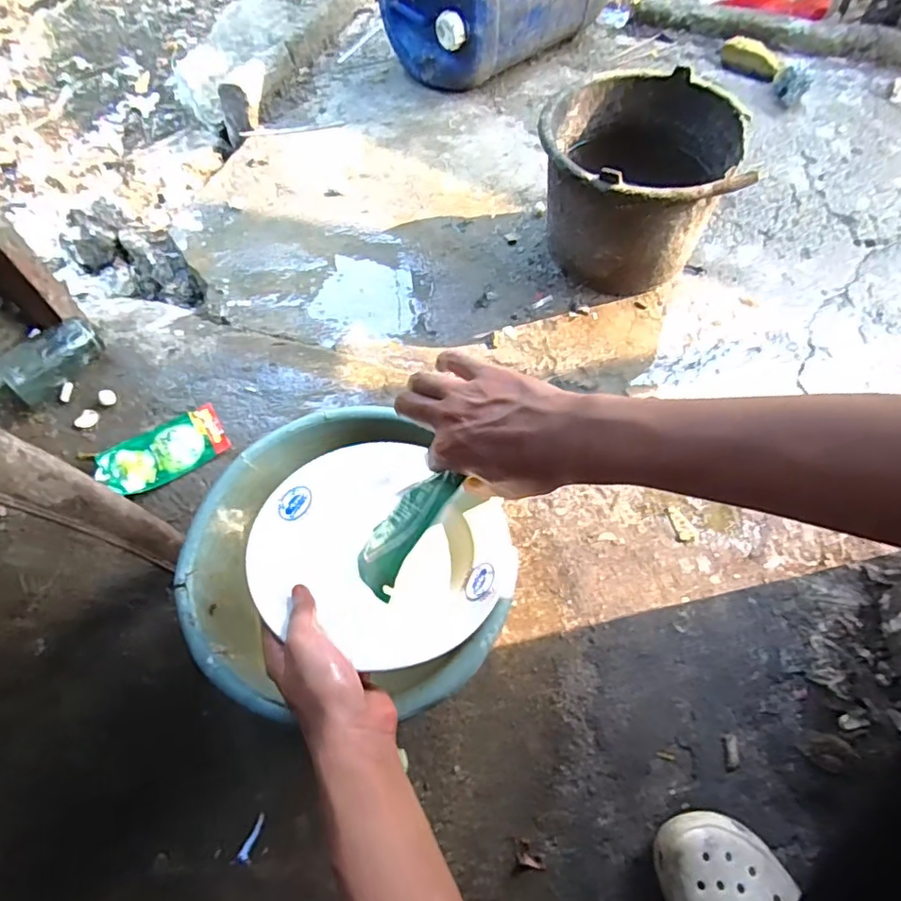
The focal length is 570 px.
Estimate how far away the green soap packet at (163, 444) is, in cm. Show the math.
Edges: (96, 480), (221, 421)
Actual size ≈ 18.1 cm
Size in the image = √((221 - 96)² + (480 - 421)²) = 138 px
Distance from the camera = focal length · actual size / size in the image = 570 · 18.1 / 138 = 74.8 cm
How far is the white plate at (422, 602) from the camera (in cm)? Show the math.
Edges: (245, 557), (517, 557)
Actual size ≈ 22.5 cm
Size in the image = 517 - 245 = 272 px
Distance from the camera = focal length · actual size / size in the image = 570 · 22.5 / 272 = 47.2 cm
